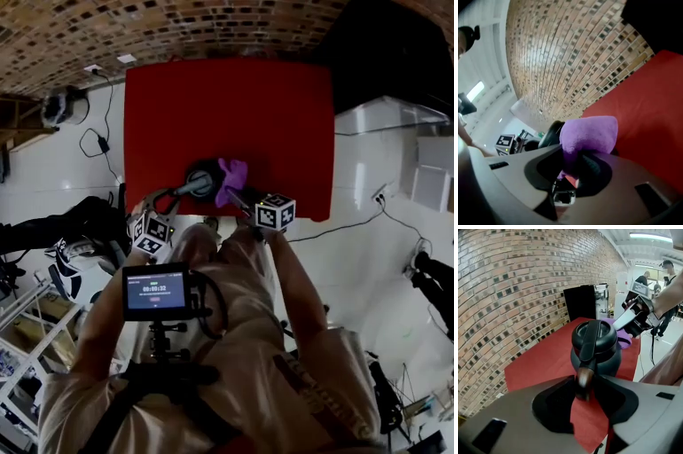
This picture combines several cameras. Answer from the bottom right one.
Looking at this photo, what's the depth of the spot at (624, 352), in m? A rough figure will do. approximately 0.30 m
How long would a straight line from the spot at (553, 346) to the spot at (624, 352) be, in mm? approximately 418 mm
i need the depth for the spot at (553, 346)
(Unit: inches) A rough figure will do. approximately 19 in
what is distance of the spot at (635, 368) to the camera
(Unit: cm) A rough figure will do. approximately 23 cm
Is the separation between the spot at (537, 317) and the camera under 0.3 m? no
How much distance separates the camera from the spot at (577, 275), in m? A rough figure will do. approximately 0.80 m
